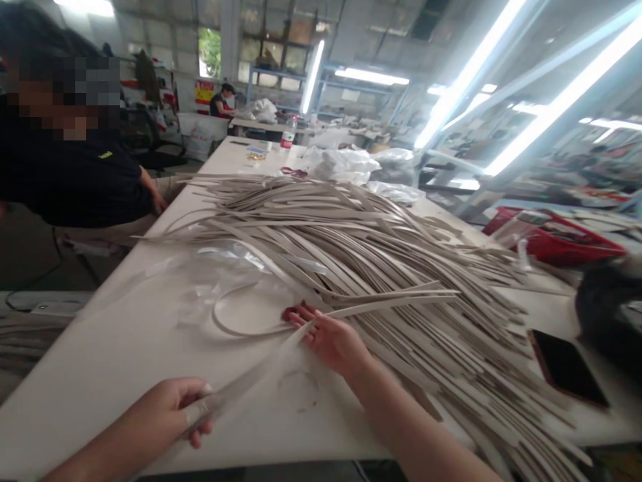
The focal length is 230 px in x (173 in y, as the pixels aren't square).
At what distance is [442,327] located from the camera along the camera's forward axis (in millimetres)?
487

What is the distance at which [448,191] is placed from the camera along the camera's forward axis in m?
1.81

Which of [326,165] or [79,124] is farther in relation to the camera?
[326,165]

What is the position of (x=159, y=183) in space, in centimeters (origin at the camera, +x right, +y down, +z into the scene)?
(-77.0, -36.7, 97.4)

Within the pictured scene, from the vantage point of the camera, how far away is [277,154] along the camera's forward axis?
5.635 feet

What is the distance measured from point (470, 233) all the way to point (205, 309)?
3.258ft

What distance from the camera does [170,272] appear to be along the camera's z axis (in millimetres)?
443

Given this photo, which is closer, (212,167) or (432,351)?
(432,351)

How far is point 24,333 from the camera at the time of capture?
50.1cm

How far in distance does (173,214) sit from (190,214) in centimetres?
11.2

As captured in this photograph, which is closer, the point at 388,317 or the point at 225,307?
the point at 225,307

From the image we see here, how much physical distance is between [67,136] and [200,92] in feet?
25.54

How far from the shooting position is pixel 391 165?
1359mm

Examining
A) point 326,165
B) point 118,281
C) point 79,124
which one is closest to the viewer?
point 118,281

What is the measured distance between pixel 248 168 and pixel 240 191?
43.1 centimetres

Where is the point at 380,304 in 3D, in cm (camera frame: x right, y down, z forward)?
(11.3, 16.9, 48.5)

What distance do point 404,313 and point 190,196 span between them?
822mm

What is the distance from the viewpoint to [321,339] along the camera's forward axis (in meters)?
0.39

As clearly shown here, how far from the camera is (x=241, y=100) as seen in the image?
254.31 inches

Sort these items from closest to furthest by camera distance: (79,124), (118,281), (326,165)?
(118,281), (79,124), (326,165)

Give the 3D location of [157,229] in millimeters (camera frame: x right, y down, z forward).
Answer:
(-447, -44, 556)

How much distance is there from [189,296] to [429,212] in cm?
117.3

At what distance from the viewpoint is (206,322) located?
0.36 meters
